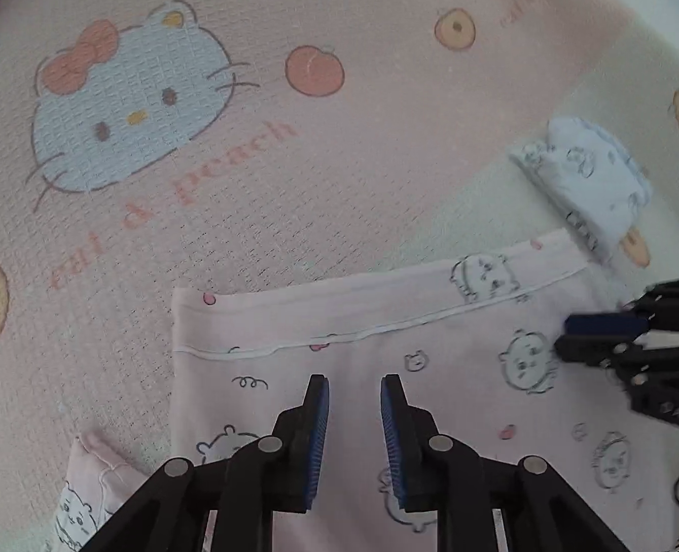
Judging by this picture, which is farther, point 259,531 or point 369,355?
point 369,355

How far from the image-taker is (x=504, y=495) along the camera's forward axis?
5.9 cm

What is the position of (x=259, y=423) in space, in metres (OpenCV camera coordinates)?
(-0.041, 0.072, 0.140)

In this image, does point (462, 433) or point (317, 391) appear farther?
point (462, 433)

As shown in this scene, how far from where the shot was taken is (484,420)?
0.15m

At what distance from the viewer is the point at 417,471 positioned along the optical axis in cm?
6.9

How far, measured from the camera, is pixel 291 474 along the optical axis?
70mm

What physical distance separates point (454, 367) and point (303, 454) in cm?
11.7

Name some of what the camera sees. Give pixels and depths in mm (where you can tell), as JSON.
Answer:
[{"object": "white garment", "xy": [593, 185]}, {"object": "pink garment", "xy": [461, 388], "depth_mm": 160}, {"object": "bedspread", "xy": [207, 180]}]

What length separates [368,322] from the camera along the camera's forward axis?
0.17 m

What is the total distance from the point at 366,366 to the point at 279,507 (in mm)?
104

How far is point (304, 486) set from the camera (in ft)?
0.22

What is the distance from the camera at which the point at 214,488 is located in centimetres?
6.4

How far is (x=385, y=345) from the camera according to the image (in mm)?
169

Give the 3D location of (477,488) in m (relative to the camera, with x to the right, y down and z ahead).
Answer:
(0.033, 0.050, 0.056)

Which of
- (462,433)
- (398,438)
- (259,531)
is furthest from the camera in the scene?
(462,433)

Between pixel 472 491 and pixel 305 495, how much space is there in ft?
0.14
